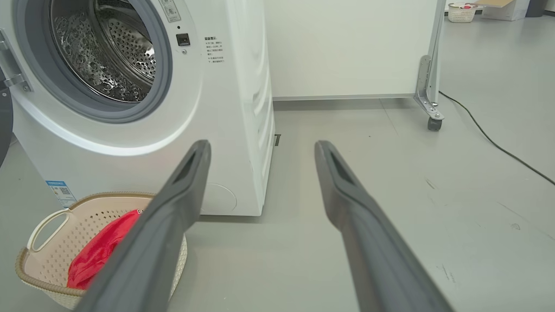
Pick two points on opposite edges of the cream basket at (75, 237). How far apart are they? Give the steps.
Real size ≈ 21.9 cm
Edges: (39, 289), (108, 192)
Apparent size = √((108 - 39)² + (289 - 192)²) = 119 px
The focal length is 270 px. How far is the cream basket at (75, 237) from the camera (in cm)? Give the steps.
Distance = focal length · real size / apparent size = 270 · 21.9 / 119 = 49.7 cm
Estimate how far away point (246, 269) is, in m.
0.545
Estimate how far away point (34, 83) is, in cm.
55.2
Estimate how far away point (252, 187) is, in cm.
58.6
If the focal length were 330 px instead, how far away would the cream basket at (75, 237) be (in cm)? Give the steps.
Distance = focal length · real size / apparent size = 330 · 21.9 / 119 = 60.7 cm
